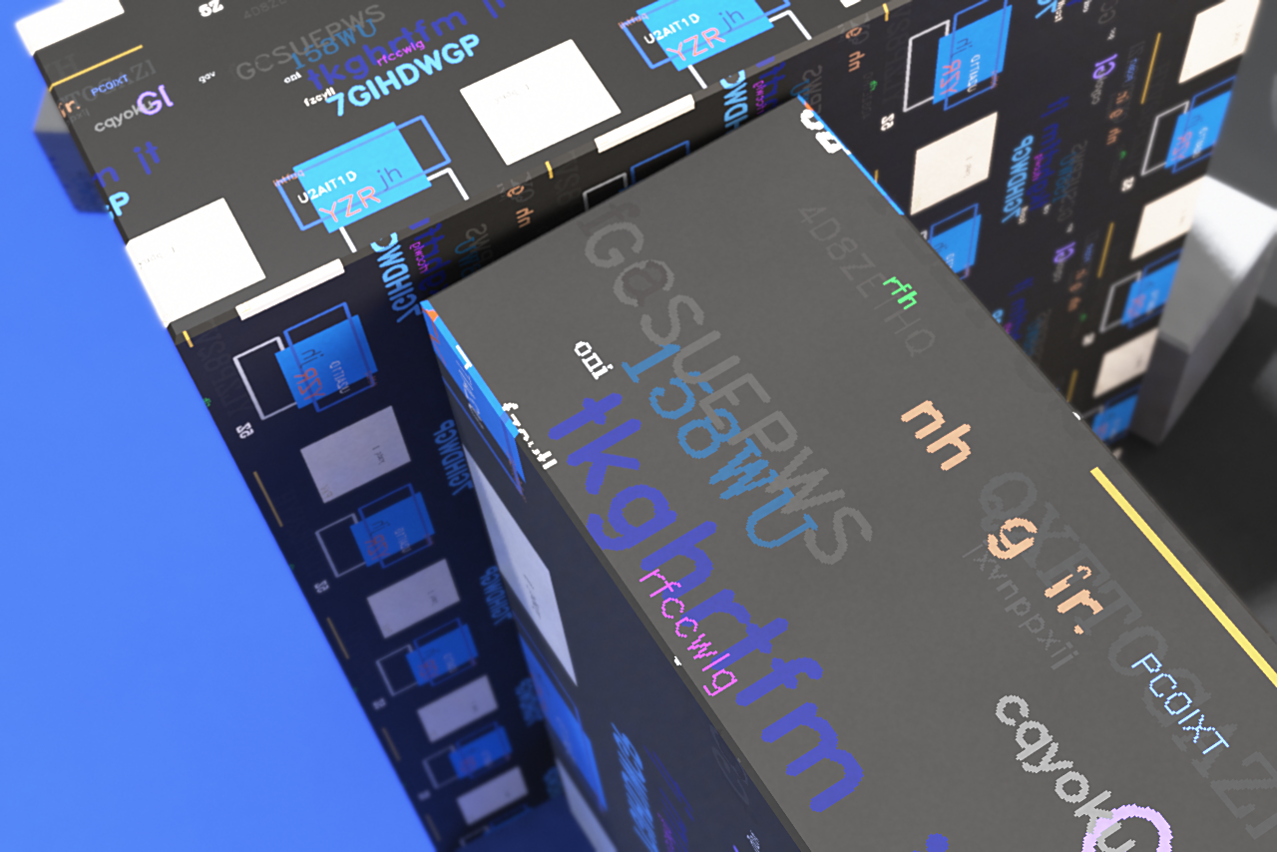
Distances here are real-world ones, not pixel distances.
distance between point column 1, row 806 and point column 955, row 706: 29.0cm
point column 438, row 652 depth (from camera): 34.9cm
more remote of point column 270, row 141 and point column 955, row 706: point column 270, row 141
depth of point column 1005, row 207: 32.2cm
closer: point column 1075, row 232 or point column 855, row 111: point column 855, row 111
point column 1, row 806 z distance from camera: 44.4cm
